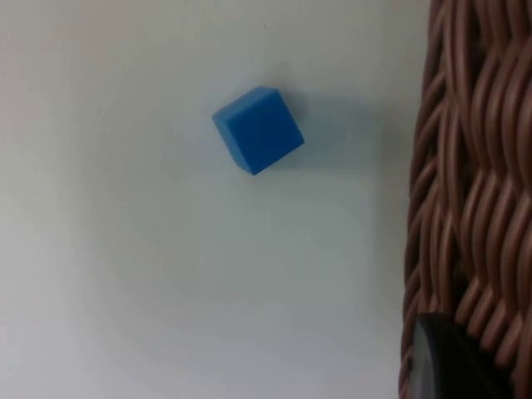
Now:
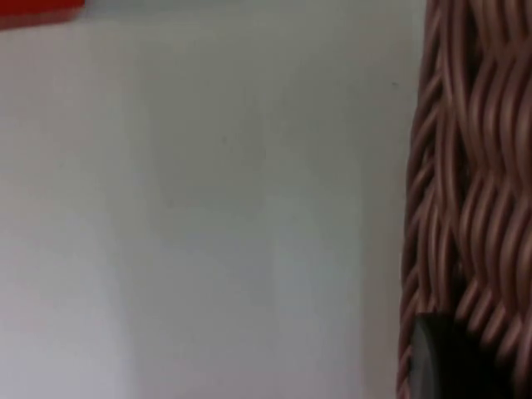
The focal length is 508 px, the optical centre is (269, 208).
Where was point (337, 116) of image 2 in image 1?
out of view
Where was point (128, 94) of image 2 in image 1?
out of view
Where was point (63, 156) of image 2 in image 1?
out of view
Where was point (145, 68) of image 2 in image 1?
out of view
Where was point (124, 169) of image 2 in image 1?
out of view
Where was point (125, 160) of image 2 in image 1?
out of view
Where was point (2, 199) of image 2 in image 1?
out of view
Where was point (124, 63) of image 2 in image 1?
out of view
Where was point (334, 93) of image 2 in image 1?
out of view
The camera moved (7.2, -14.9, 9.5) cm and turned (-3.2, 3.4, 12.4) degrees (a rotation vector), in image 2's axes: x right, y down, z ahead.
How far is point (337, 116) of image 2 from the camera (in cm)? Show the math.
Same point in image 1: out of view, so can't triangulate
Depth ≈ 20.0 cm
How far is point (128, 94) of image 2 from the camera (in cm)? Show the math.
Same point in image 1: out of view, so can't triangulate
Depth ≈ 16.7 cm
